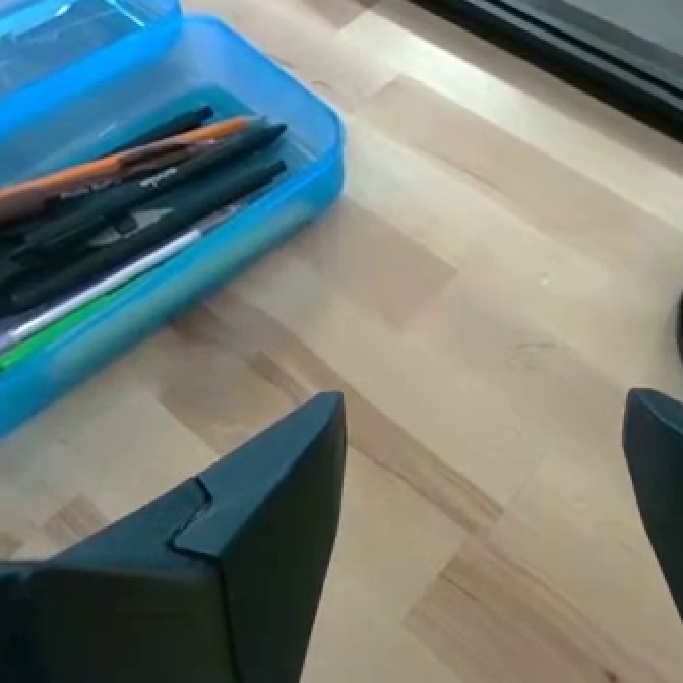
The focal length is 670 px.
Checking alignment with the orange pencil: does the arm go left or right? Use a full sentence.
To line up with the orange pencil, the gripper must shift left.

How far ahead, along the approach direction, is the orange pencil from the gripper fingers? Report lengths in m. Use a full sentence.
For the fingertips to be even with the orange pencil, the arm must advance 0.196 meters.

